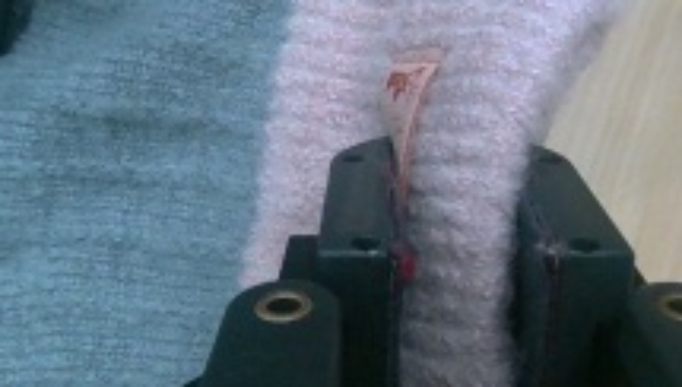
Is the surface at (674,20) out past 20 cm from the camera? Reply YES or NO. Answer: YES
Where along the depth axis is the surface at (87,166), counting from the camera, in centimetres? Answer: Roughly 14.4 cm
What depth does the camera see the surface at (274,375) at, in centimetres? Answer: Roughly 6.2 cm
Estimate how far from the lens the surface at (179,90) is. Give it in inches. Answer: Roughly 5.5 in
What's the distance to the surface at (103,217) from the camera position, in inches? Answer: Roughly 5.6 in
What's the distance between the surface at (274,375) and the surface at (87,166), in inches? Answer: Roughly 3.8 in
